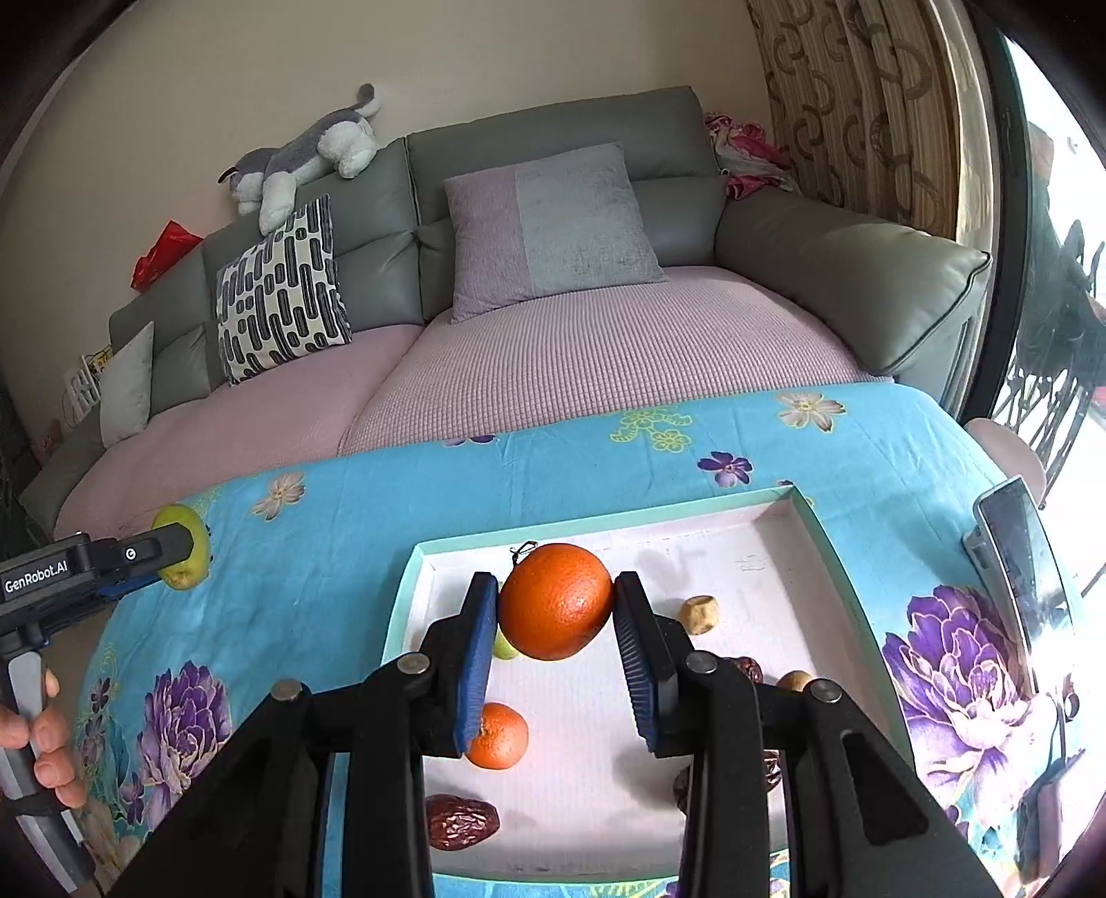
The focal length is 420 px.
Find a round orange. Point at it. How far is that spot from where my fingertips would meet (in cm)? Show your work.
Where the fingertips would meet: at (554, 591), depth ≈ 12.9 cm
Round orange: at (555, 599), depth ≈ 11.0 cm
Forward = object depth - fingertip depth = 11.0 - 12.9 = -1.9 cm
Right of the fingertips ≈ 0.0 cm
Down from the fingertips ≈ -0.3 cm
Total distance = sqrt(forward^2 + right^2 + down^2) = sqrt((-1.9)^2 + 0.0^2 + (-0.3)^2) = 1.9 cm
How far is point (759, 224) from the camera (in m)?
0.682
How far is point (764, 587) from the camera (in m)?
0.252
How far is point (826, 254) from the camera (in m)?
0.500
